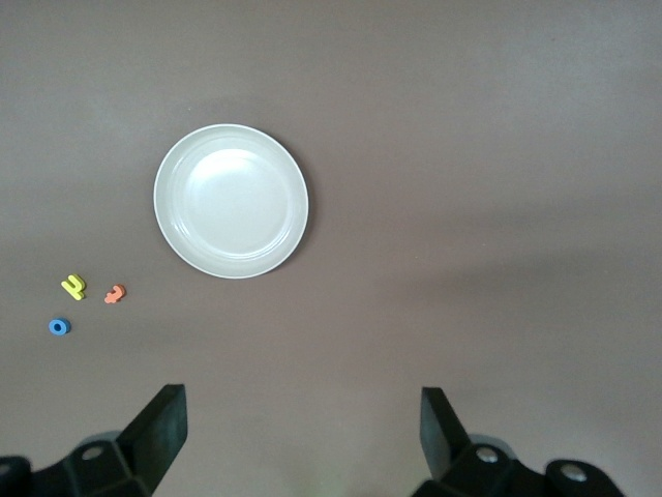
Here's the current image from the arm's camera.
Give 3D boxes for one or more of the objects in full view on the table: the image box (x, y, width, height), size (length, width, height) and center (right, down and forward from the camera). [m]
white plate: [154, 124, 154, 155], [0.195, 0.193, 0.020], [-0.129, -0.058, 0.527] m

